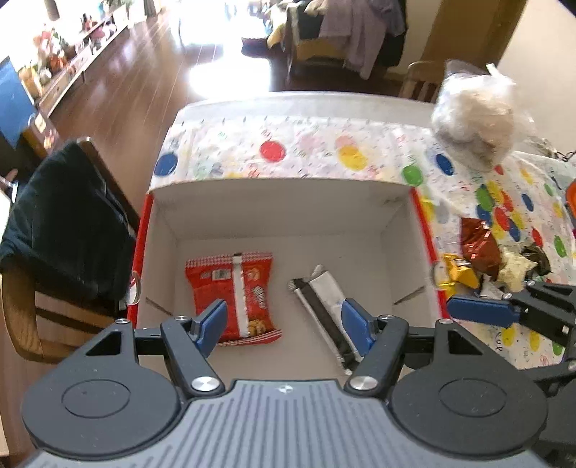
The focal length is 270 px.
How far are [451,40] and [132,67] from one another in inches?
116.34

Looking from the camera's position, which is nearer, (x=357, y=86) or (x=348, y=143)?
(x=348, y=143)

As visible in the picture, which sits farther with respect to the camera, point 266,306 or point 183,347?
point 266,306

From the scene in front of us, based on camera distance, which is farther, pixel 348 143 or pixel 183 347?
pixel 348 143

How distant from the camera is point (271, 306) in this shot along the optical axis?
303mm

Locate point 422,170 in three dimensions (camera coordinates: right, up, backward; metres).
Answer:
(0.241, 0.122, -0.418)

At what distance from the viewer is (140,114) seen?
5.216 feet

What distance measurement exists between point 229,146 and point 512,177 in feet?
2.029

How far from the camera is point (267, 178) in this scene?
0.830 ft

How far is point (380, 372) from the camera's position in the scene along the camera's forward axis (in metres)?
0.062

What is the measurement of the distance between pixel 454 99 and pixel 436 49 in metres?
2.037

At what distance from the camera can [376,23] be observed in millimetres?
1238

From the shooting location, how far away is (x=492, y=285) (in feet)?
1.044

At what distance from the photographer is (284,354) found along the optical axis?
277 mm

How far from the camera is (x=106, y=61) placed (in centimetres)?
207.5

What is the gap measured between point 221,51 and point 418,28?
1.751 metres

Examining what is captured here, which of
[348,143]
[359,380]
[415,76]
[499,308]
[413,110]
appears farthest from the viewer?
[415,76]

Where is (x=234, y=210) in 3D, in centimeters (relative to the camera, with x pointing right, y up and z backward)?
(-5.5, 3.2, -29.1)

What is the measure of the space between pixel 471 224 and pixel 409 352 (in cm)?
33.6

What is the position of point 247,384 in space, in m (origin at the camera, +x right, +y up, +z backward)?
(-0.009, -0.034, -0.056)

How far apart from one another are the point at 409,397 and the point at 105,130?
2.154 m

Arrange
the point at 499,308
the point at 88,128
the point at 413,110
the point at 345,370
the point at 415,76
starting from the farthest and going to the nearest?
the point at 88,128
the point at 415,76
the point at 413,110
the point at 345,370
the point at 499,308

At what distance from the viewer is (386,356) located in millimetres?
70
